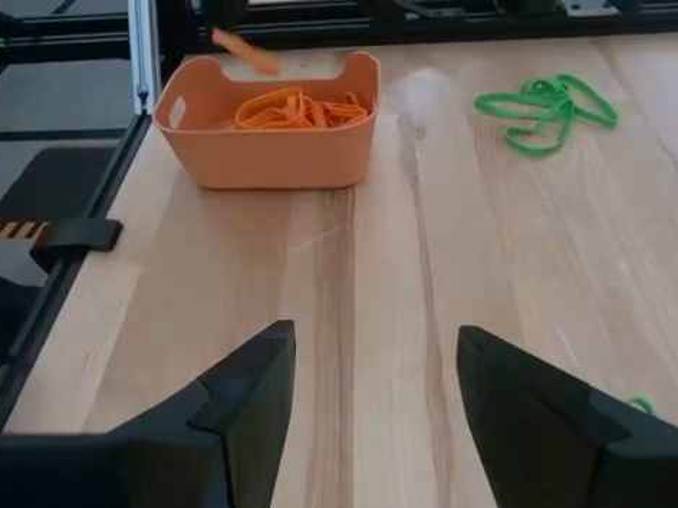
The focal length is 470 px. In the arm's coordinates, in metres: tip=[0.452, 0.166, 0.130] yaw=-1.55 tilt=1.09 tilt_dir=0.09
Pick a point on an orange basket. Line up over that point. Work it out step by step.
Orange basket: at (230, 157)
Spot straight below the gripper: (397, 497)
Offset right in the image ~ -0.094 m
Offset up in the image ~ 0.201 m
Image right, in the arm's axes = (cos(yaw), sin(yaw)) = (cos(-1.55), sin(-1.55)) = (0.021, -1.000)
Image up, in the arm's axes = (-sin(yaw), cos(yaw)) = (1.000, 0.021)
Move = offset right * image right + offset up * image up = -0.094 * (0.021, -1.000) + 0.201 * (1.000, 0.021) = (0.199, 0.098) m
New position = tip + move = (0.452, 0.166) + (0.199, 0.098) = (0.651, 0.264) m
Length of the move = sqrt(0.199**2 + 0.098**2) = 0.222 m
Already lined up (within 0.02 m)? 0.222 >= 0.02, so no
